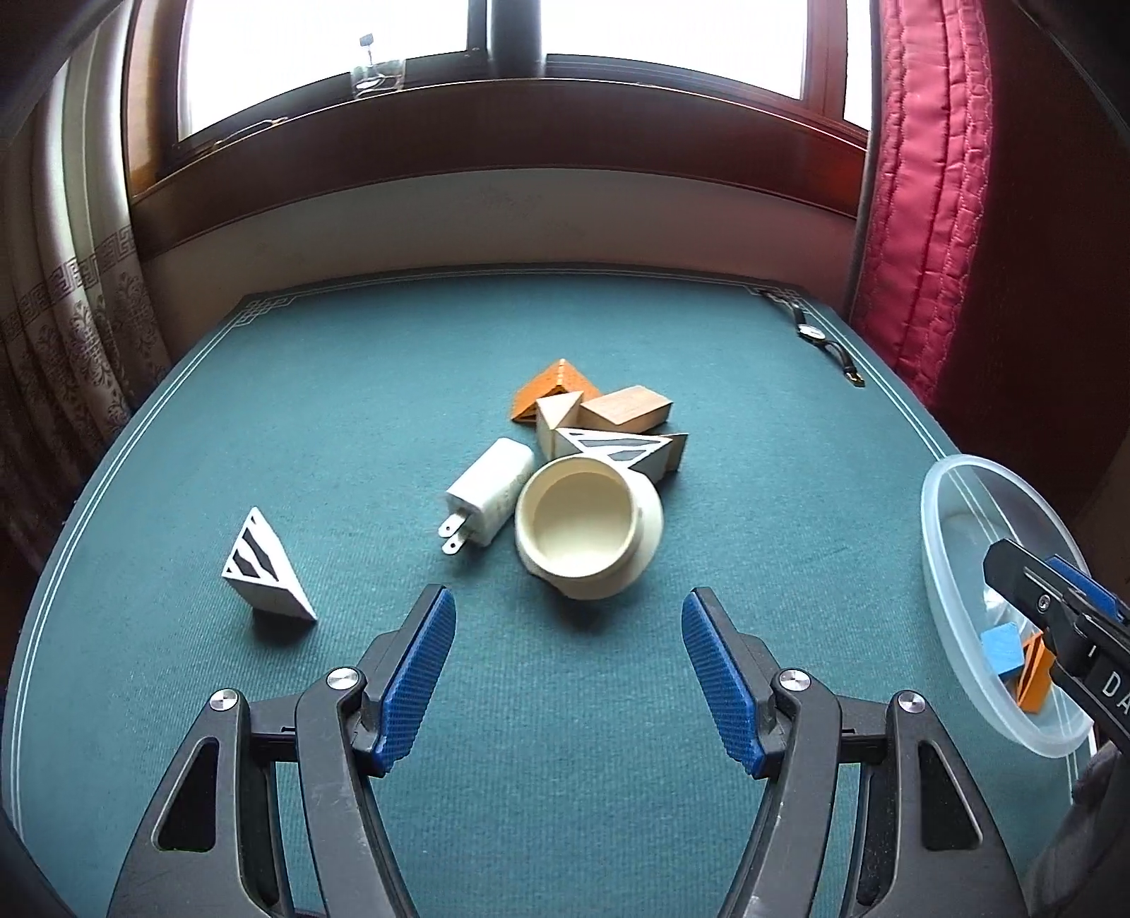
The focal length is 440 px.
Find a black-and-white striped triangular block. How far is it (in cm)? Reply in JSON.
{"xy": [256, 568], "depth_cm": 14.5}
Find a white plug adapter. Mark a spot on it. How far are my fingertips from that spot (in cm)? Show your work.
Where the fingertips would meet: at (564, 591), depth ≈ 13.1 cm
White plug adapter: at (484, 495), depth ≈ 18.1 cm
Forward = object depth - fingertip depth = 18.1 - 13.1 = 5.0 cm
Right of the fingertips ≈ -3.4 cm
Down from the fingertips ≈ -2.7 cm
Total distance = √(forward² + right² + down²) = √(5.0² + (-3.4)² + (-2.7)²) = 6.6 cm
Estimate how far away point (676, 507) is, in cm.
21.7
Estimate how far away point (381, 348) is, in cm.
32.3
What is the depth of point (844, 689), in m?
0.145
